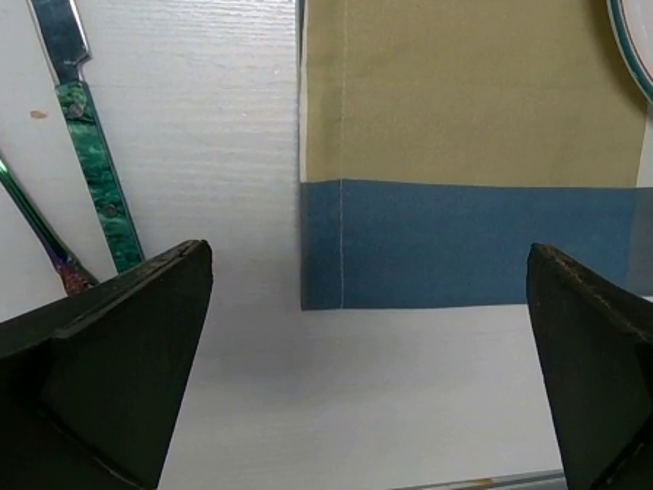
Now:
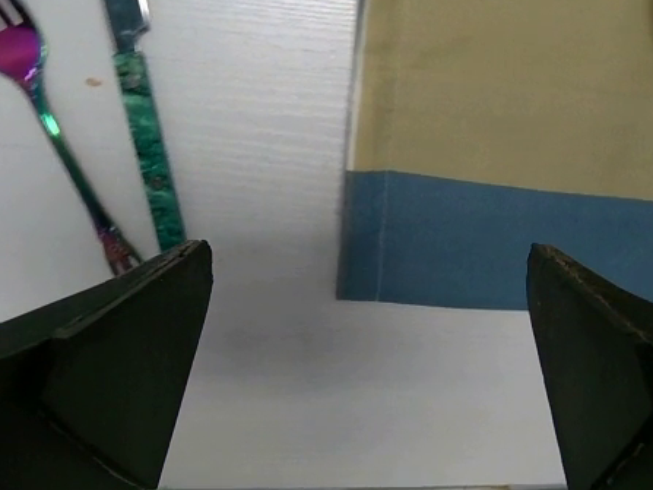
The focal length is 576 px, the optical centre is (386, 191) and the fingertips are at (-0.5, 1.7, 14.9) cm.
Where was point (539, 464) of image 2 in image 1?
[520, 455]
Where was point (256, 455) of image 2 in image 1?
[239, 472]
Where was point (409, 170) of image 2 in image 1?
[363, 177]
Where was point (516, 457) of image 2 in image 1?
[496, 450]
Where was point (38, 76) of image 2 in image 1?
out of view
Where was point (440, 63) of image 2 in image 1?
[384, 70]
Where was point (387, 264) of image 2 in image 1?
[349, 271]
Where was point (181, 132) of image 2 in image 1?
[131, 158]
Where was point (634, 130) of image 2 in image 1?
[579, 121]
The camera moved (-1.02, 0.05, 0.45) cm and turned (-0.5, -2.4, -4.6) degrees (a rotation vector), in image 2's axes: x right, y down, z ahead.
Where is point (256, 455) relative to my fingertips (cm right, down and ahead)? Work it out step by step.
Same point in image 1: (239, 472)
Lens distortion: too large to triangulate
Depth ≈ 30.2 cm
Right of the camera ≈ -6.9 cm
Down from the camera ≈ 14.0 cm
Offset = (right, down, depth) − fingertips = (-6.9, 14.0, 30.2) − (-0.5, 1.7, 14.9) = (-6.4, 12.3, 15.3) cm
Would the fingertips close on that exact spot? no
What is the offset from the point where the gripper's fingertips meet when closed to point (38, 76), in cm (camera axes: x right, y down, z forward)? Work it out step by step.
Same point in image 1: out of view, so can't triangulate
Depth ≈ 24.5 cm
Right of the camera ≈ -15.0 cm
Down from the camera ≈ -4.9 cm
Offset = (right, down, depth) − fingertips = (-15.0, -4.9, 24.5) − (-0.5, 1.7, 14.9) = (-14.5, -6.6, 9.6) cm
Would the fingertips close on that exact spot? no
